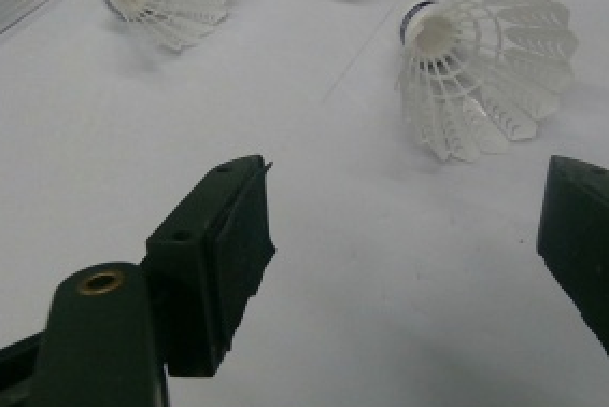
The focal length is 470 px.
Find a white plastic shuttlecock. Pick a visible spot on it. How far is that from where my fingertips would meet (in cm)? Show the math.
Where the fingertips would meet: at (404, 203), depth ≈ 11.2 cm
White plastic shuttlecock: at (489, 41), depth ≈ 17.2 cm
Forward = object depth - fingertip depth = 17.2 - 11.2 = 6.0 cm
Right of the fingertips ≈ 3.6 cm
Down from the fingertips ≈ -5.6 cm
Distance = √(forward² + right² + down²) = √(6.0² + 3.6² + (-5.6)²) = 9.0 cm
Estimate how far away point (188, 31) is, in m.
0.265
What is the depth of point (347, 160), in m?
0.185
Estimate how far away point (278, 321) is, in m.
0.147
